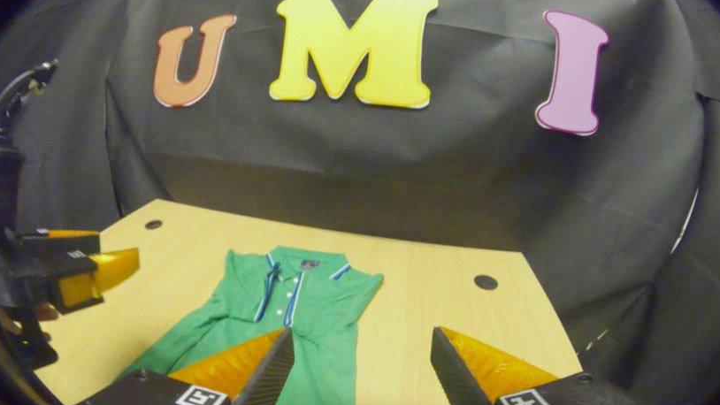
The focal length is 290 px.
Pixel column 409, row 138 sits fifty-four centimetres from the camera.
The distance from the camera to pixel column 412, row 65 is forty-eight centimetres.
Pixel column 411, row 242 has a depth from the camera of sixty-nine centimetres.
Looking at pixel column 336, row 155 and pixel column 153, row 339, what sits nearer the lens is pixel column 153, row 339.
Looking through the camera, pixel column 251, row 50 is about fifty-four centimetres away.
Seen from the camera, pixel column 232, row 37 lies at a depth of fifty-four centimetres.
